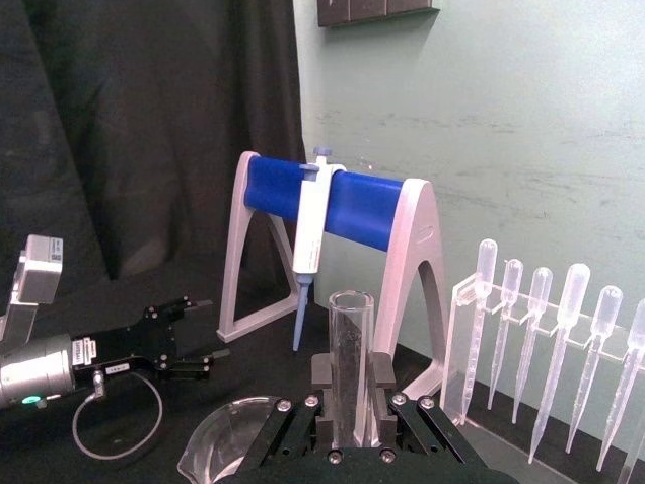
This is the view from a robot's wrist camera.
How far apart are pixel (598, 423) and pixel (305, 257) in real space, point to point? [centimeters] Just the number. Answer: 68.1
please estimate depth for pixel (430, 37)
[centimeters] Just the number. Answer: 70.5
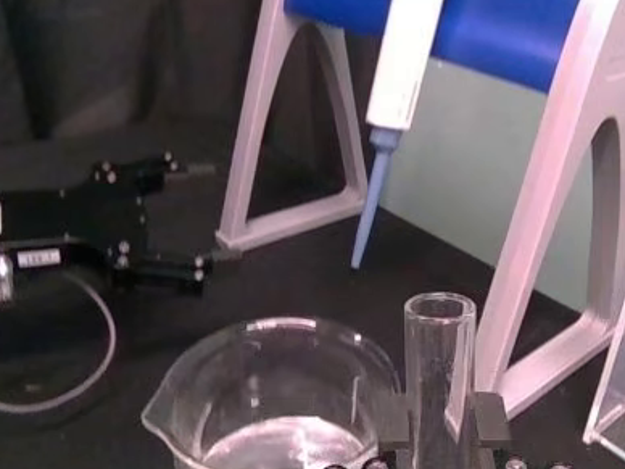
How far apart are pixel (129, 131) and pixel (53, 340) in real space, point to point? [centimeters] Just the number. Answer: 40.0
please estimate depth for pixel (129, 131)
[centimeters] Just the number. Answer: 81.8
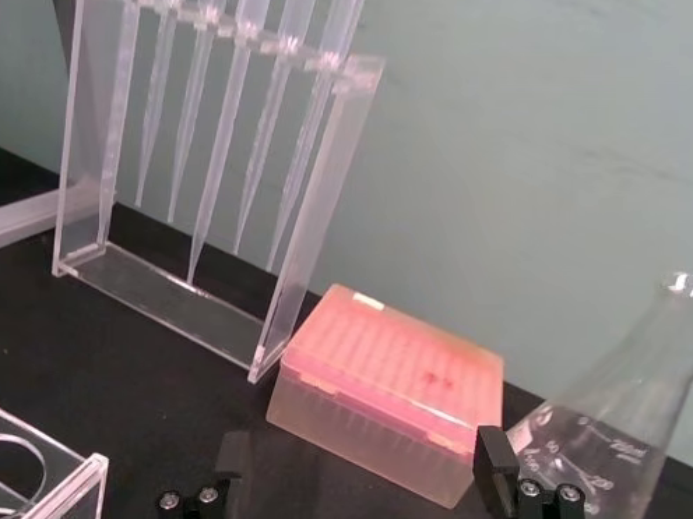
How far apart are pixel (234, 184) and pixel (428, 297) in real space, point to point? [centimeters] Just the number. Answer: 31.0
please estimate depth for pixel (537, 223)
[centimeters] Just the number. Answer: 67.4
